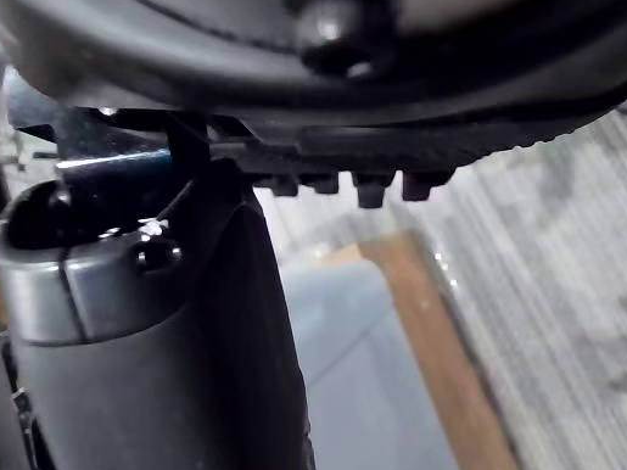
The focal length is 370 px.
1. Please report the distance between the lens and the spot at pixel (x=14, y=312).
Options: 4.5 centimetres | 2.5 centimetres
4.5 centimetres
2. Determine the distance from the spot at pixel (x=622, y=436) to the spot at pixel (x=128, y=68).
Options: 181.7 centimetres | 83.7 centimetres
83.7 centimetres
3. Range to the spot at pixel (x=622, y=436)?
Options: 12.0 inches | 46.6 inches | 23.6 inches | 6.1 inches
23.6 inches
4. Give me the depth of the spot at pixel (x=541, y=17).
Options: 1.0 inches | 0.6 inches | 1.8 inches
1.8 inches
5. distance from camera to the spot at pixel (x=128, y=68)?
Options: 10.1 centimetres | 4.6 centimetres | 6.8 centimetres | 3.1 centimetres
4.6 centimetres
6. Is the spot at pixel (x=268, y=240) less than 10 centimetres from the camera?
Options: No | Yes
Yes
